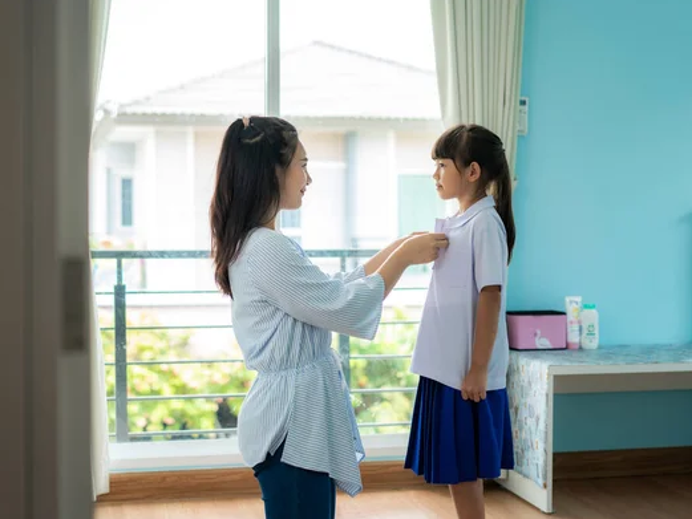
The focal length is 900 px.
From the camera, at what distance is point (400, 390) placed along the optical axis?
3668 millimetres

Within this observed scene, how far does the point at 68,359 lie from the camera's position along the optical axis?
853mm

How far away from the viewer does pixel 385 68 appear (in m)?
3.59

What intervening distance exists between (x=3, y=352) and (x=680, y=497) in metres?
3.14

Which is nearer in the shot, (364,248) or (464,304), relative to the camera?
(464,304)

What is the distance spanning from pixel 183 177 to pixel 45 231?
267cm

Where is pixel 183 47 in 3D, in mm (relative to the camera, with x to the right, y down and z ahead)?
(-613, -804, 3416)

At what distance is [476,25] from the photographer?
11.4 ft

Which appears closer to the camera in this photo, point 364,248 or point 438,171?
point 438,171

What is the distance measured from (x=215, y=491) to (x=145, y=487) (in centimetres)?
26

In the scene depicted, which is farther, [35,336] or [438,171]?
[438,171]

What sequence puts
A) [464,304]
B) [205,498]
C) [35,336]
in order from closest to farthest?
[35,336] → [464,304] → [205,498]

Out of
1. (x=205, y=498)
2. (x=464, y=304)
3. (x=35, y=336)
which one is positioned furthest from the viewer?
(x=205, y=498)

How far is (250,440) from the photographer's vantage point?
1683mm

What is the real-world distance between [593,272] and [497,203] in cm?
142

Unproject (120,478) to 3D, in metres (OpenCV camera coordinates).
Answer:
(-0.84, 0.82, 3.37)

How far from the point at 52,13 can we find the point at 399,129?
9.25ft

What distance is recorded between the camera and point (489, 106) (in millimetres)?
3498

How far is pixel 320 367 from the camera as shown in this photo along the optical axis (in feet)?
5.62

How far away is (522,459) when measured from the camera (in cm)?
331

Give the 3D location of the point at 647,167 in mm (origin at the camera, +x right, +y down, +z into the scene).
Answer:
(1268, -385, 3781)

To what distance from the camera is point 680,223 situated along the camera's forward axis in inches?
150

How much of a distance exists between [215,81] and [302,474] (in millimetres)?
2138
